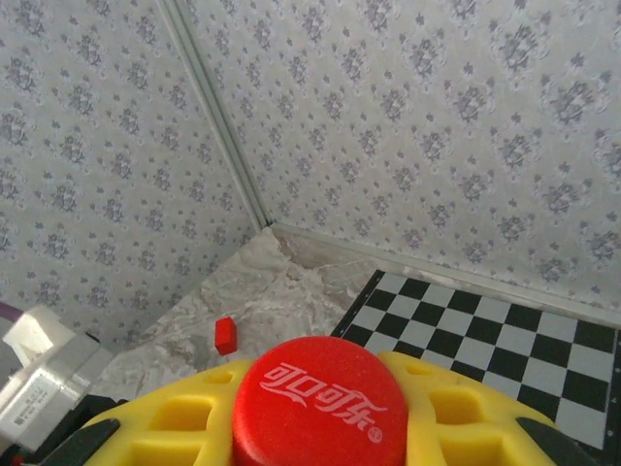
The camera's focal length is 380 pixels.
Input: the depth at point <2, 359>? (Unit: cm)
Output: 64.0 cm
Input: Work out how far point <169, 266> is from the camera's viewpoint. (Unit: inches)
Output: 33.1 in
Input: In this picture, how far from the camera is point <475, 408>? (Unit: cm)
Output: 6.8 cm
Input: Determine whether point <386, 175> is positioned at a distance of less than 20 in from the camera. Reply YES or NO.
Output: NO
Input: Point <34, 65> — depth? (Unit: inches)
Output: 23.4 in
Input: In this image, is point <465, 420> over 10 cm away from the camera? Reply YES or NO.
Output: NO
